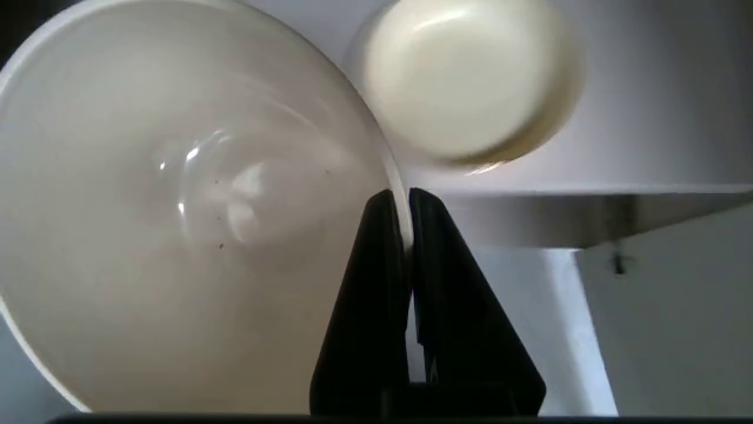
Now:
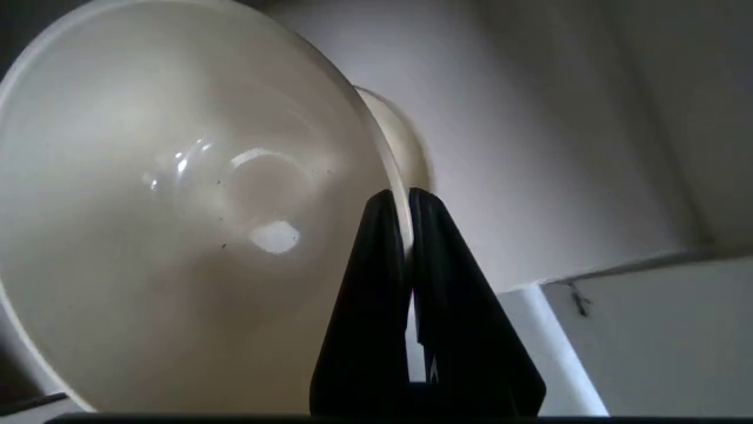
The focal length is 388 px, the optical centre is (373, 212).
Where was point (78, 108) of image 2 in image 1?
out of view
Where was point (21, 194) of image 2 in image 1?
out of view
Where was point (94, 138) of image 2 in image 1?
out of view
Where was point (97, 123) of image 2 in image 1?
out of view
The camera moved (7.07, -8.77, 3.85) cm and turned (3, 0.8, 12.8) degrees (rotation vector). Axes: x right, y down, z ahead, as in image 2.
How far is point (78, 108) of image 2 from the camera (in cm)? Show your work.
Match in image 1: out of view, so can't triangulate
Depth: about 15.2 cm
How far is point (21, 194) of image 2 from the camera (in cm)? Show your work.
Match in image 1: out of view, so can't triangulate
Depth: about 15.0 cm
